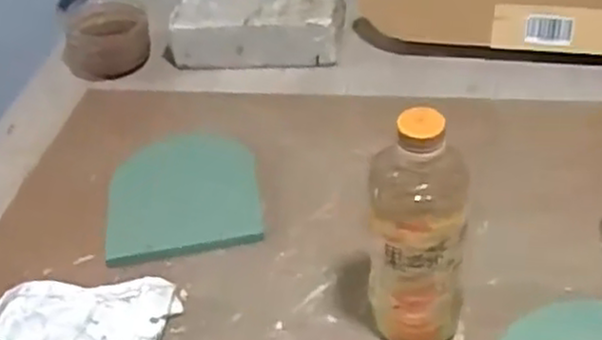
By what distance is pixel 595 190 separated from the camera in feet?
2.176

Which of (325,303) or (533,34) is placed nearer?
(325,303)

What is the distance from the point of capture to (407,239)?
1.581ft

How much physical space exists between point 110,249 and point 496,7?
51.4 cm

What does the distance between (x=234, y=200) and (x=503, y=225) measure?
10.23 inches

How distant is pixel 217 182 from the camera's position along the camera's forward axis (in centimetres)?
74.0

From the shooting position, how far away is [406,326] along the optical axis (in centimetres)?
54.5

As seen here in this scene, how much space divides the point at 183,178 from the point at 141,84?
0.281m

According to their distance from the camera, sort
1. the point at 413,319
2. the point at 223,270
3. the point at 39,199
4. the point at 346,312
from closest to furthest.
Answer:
the point at 413,319 < the point at 346,312 < the point at 223,270 < the point at 39,199

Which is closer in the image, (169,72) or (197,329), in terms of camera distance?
(197,329)

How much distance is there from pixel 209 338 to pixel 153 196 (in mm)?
173

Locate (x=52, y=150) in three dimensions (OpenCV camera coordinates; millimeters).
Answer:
(-280, -21, 839)

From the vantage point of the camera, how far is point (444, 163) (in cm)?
48.8

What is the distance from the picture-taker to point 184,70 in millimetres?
972

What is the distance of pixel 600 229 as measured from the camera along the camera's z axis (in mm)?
640

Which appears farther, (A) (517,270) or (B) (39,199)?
(B) (39,199)

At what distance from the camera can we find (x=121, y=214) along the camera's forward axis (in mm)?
707

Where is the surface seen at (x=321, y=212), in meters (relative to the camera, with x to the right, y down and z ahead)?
(0.020, 0.042, 0.721)

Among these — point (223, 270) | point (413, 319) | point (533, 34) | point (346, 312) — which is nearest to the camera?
point (413, 319)

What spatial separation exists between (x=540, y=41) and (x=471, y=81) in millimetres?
90

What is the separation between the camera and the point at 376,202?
49.0 centimetres

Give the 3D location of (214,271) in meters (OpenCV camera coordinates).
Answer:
(-0.080, 0.094, 0.677)

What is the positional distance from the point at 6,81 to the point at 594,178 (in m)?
1.225
